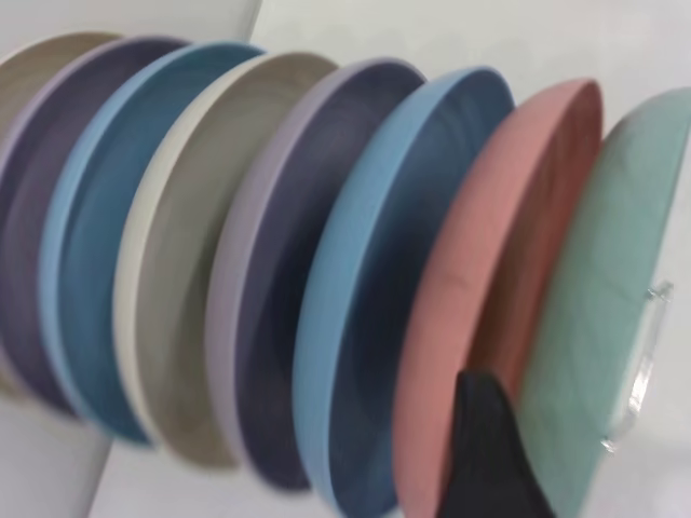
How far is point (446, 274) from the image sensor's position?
17.9 centimetres

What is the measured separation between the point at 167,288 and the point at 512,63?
27.3 centimetres

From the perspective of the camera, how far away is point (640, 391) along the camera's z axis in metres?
0.35

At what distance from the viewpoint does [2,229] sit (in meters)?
0.26

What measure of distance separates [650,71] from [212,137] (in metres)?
0.27

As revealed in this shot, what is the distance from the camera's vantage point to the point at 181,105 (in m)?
0.27

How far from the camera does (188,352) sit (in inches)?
10.45

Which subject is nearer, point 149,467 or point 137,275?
point 137,275

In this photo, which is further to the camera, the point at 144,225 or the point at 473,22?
the point at 473,22

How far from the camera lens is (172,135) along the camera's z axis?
9.03 inches

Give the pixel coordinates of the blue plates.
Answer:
(367, 291)

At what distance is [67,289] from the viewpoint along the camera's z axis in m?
0.25

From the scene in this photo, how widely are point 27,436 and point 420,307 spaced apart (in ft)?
1.23

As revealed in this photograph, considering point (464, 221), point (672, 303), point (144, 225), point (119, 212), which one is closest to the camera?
point (464, 221)

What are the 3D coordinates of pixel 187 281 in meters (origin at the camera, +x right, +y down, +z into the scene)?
(-0.064, 0.006, 0.257)

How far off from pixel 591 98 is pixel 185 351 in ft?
0.59

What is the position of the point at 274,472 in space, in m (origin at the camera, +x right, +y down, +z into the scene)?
(-0.030, 0.078, 0.253)

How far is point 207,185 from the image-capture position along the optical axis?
0.829 feet
